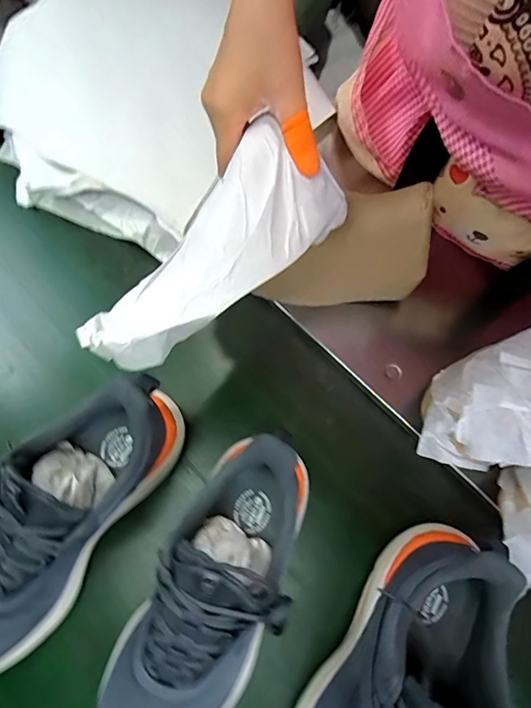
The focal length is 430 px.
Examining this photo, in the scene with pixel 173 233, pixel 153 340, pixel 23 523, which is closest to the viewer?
pixel 153 340

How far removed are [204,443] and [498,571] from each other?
311 mm

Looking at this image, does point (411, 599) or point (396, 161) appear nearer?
point (411, 599)

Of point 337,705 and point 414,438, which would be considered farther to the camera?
point 414,438

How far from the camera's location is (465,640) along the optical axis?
354 mm

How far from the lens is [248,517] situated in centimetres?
41.4

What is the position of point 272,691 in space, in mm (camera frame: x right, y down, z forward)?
(7, 343, 391)

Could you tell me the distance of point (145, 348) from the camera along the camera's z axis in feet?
0.897

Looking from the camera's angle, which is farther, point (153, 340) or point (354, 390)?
point (354, 390)

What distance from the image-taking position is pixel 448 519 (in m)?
0.421

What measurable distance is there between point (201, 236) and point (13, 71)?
534 millimetres

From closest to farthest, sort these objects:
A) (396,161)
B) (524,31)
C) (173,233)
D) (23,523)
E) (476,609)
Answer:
1. (524,31)
2. (23,523)
3. (476,609)
4. (396,161)
5. (173,233)

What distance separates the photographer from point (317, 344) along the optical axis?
51.0 cm

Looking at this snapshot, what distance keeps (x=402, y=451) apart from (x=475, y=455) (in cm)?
10.7

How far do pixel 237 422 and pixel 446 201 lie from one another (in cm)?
30.6

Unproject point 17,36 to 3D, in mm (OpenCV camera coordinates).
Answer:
(-326, -406, 619)

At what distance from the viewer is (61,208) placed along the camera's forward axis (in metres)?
0.560

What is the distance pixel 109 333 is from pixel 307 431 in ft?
0.927

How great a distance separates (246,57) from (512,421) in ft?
1.092

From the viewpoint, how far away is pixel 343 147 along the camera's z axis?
60.6 centimetres

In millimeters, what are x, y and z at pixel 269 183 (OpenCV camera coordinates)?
(2, -117, 329)

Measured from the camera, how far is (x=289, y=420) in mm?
495

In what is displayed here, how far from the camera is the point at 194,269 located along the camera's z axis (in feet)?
0.938
